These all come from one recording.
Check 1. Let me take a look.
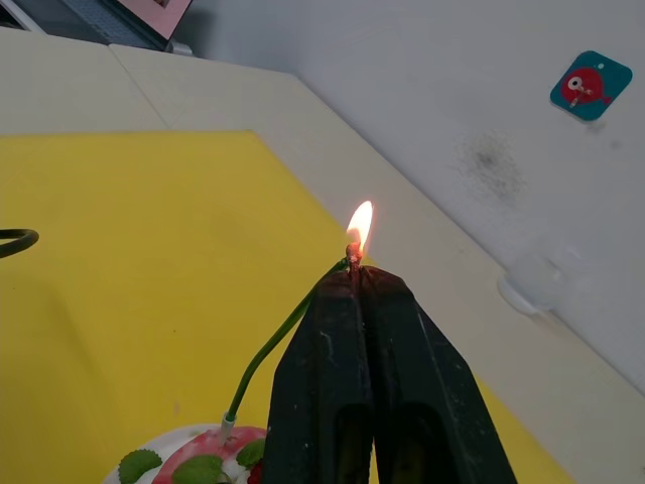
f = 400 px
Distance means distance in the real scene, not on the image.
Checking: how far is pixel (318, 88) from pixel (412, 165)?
Approx. 30.0 cm
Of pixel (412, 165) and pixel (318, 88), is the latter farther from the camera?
Yes
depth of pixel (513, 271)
Approx. 58.4 cm
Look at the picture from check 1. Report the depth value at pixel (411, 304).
Approx. 7.7 cm
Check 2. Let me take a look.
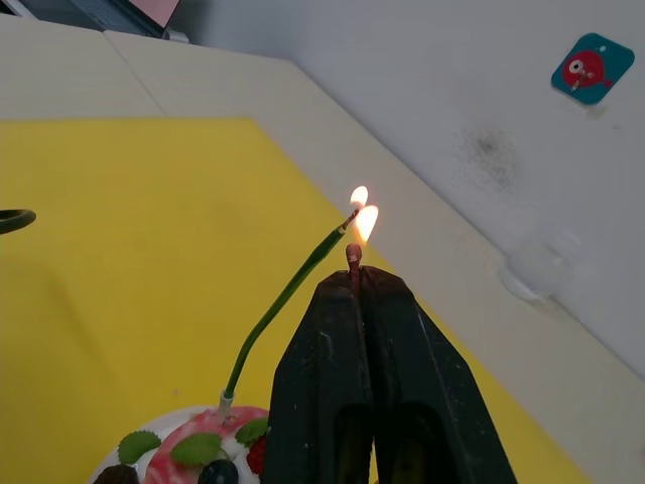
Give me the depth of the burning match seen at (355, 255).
Approx. 10.5 cm
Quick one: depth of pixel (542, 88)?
Approx. 58.3 cm
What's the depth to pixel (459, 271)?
Approx. 53.0 cm
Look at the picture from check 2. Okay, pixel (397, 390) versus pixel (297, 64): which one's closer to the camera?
Pixel (397, 390)
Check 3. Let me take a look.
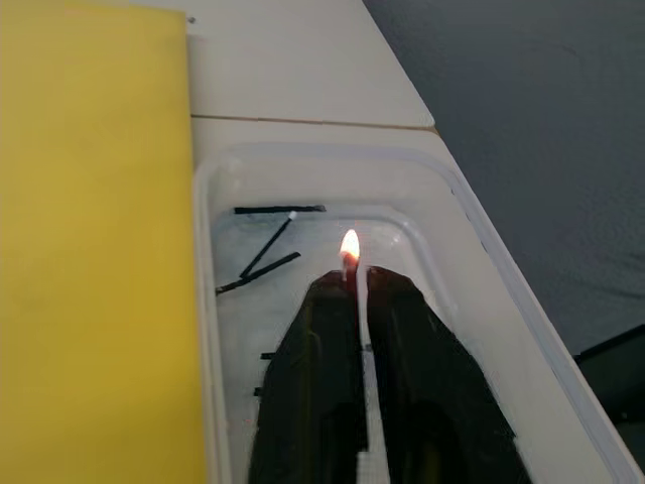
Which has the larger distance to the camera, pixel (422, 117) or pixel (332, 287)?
Pixel (422, 117)
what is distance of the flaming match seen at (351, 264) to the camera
Approx. 9.9 cm
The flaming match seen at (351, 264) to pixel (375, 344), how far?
Approx. 2.7 cm
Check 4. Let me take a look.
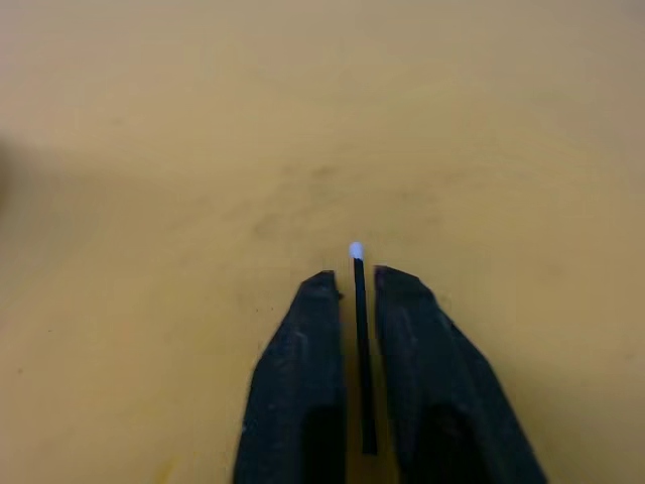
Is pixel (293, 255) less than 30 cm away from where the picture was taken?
Yes
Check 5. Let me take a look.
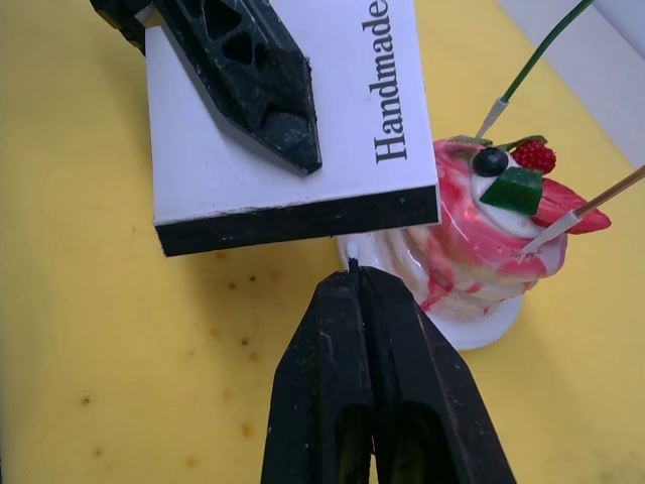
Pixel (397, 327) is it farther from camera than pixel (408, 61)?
No
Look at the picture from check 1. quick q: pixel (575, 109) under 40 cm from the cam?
No
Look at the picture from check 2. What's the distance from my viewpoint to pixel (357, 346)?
Approx. 6.6 cm
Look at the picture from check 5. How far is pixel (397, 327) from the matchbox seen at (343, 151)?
Approx. 5.3 cm
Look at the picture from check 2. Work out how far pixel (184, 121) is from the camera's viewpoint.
Approx. 49.0 cm
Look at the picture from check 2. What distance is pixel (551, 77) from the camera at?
Approx. 57.3 cm
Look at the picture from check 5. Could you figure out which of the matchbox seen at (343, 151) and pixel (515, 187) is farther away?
Pixel (515, 187)
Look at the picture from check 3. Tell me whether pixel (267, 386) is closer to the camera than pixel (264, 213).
Yes
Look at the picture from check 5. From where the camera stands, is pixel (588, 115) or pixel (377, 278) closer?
Pixel (377, 278)
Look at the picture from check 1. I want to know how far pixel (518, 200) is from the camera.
Approx. 62.4 cm
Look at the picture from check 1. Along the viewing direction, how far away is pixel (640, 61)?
Approx. 50.8 cm
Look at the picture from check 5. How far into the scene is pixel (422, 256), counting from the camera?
Approx. 19.9 cm
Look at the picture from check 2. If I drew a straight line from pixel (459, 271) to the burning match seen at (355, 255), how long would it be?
Approx. 46.2 cm
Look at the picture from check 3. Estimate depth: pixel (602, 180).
Approx. 35.4 cm
